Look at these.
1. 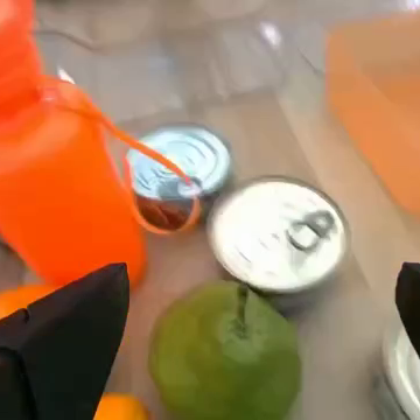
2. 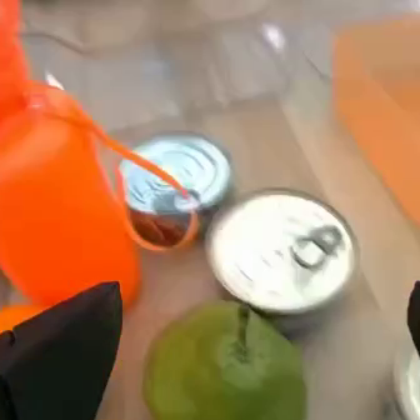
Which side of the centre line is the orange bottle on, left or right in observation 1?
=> left
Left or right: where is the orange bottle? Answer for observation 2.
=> left
